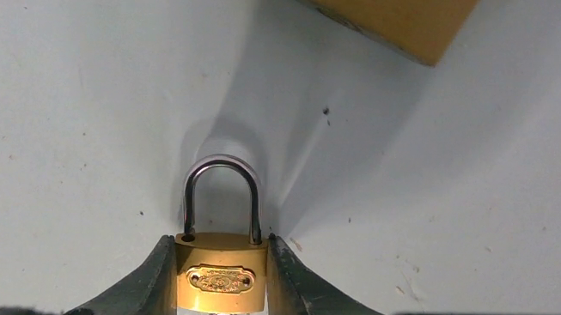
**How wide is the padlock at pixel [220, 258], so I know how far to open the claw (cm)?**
A grasp on the padlock at pixel [220, 258] requires a jaw opening of about 3.2 centimeters.

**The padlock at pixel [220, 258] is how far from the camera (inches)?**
Seen from the camera, the padlock at pixel [220, 258] lies at a depth of 5.5 inches.

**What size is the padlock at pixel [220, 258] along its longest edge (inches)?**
At full length, the padlock at pixel [220, 258] measures close to 2.4 inches.

